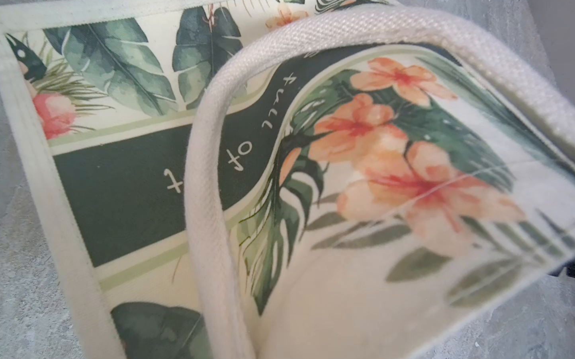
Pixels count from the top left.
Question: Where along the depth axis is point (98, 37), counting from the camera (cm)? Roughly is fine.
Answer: I'd estimate 26 cm.

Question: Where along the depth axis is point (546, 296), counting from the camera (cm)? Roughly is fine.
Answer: I'd estimate 44 cm.

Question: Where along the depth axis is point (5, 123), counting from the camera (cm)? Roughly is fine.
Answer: I'd estimate 21 cm.

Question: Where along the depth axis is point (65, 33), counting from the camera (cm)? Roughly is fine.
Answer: I'd estimate 25 cm.

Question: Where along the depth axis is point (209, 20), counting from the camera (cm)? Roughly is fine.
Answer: I'd estimate 32 cm.

